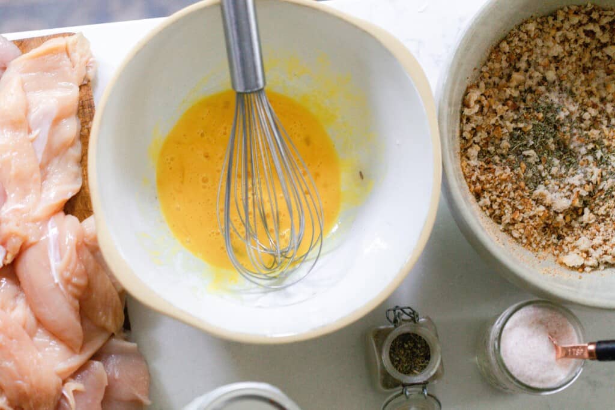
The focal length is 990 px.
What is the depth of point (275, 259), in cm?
68.9
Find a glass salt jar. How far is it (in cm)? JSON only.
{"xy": [529, 348], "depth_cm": 66.2}
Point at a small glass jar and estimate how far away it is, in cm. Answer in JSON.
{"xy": [495, 358], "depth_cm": 66.2}
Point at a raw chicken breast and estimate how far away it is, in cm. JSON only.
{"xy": [68, 284], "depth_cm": 65.6}
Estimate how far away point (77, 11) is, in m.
0.790
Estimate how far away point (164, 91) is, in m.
0.666
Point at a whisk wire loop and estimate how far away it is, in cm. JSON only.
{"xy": [267, 198], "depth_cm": 70.1}
